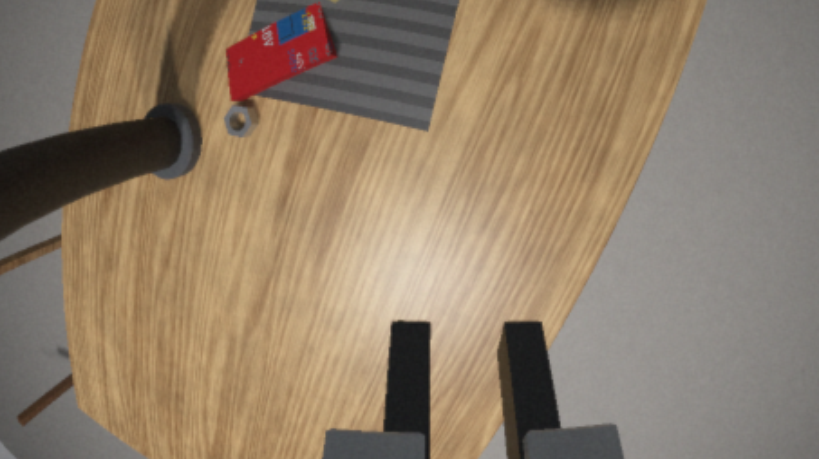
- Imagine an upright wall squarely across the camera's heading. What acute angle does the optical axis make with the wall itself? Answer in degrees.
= 19
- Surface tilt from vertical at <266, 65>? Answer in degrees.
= 70
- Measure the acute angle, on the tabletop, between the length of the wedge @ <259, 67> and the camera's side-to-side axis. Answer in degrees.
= 20
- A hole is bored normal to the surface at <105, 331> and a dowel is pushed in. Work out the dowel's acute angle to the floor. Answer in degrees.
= 90
